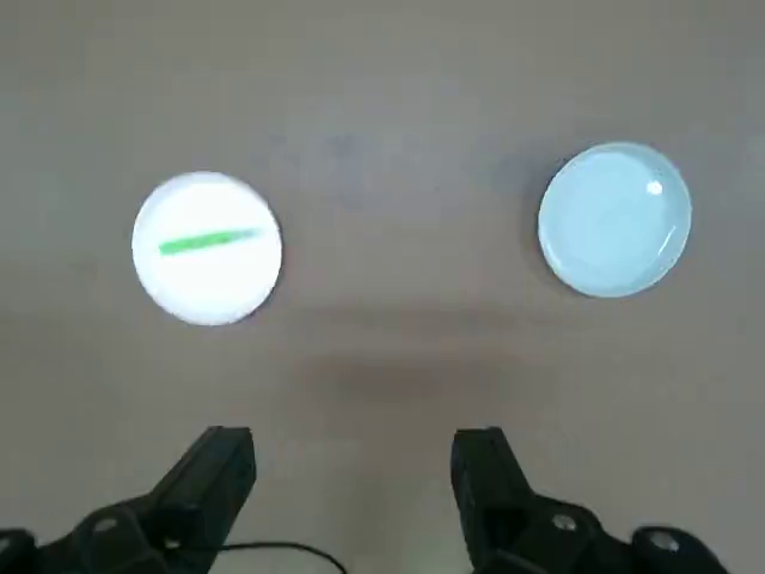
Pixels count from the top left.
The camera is 58 centimeters above the table.
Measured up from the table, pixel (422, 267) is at 0 centimeters.
